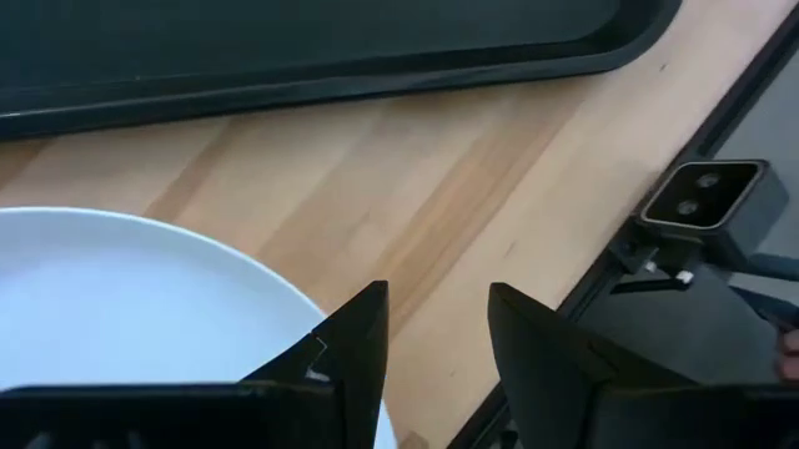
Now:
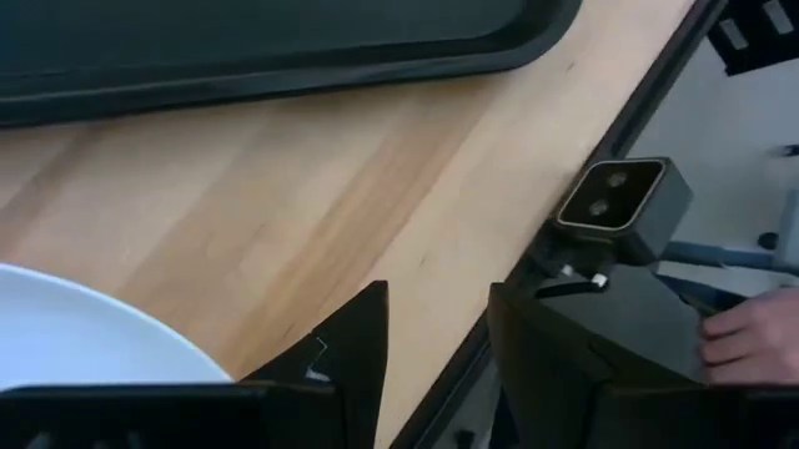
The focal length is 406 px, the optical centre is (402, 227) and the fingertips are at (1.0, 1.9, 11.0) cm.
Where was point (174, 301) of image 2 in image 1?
[297, 269]
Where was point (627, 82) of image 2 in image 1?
[722, 81]
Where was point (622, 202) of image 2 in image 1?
[712, 202]
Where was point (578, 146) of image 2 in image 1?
[665, 147]
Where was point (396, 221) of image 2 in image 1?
[487, 211]
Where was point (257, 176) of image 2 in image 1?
[369, 165]
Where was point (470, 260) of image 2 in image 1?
[552, 251]
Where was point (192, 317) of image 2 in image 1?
[312, 283]
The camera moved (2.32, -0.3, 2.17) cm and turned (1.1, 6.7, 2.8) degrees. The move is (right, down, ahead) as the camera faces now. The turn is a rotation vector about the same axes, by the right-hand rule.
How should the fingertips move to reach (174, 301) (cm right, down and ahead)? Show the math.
In image 1: (297, 269)
Lens distortion: small
Without the rotation = (297, 269) rotated by (-1.1, -6.7, -2.8) degrees = (247, 285)
Disparity in x = 247 - 174 = 73 px
Pixels from centre = 247 - 402 = -155 px
Depth = (focal length × move right - pixels from centre × move ahead) / disparity = (406 × 2.32 - (-155) × 2.17) / 73 = (941.92 - (-336.35)) / 73 = 1278.27 / 73 = 17.5 cm
Right of the camera = (x - centre x) × depth / focal length = (174 - 402) × 17.5 / 406 = -9.8 cm
Down from the camera = (y - centre y) × depth / focal length = (301 - 227) × 17.5 / 406 = 3.2 cm
Offset = (right, down, depth) - fingertips = (-9.8, 3.2, 17.5) - (1.0, 1.9, 11.0) = (-10.8, 1.3, 6.5) cm
Would closing now pinch that exact spot? no
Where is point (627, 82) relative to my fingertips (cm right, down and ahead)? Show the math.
In image 1: (722, 81)
Lens distortion: small, but the point shifts too little to triangulate reliably
Estimated depth ≈ 24.2 cm
Right of the camera ≈ 13.5 cm
Down from the camera ≈ -8.8 cm
Offset = (right, down, depth) - fingertips = (13.5, -8.8, 24.2) - (1.0, 1.9, 11.0) = (12.5, -10.7, 13.2) cm
Would closing now pinch that exact spot? no
